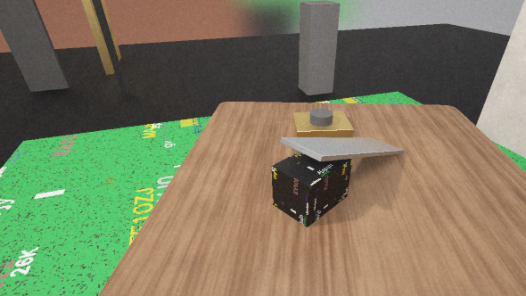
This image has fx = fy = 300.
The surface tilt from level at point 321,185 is 89 degrees.
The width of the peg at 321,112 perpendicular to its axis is 3 centimetres.
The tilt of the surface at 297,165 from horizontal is 0 degrees.
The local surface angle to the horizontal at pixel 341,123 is 0 degrees.
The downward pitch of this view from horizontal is 29 degrees.
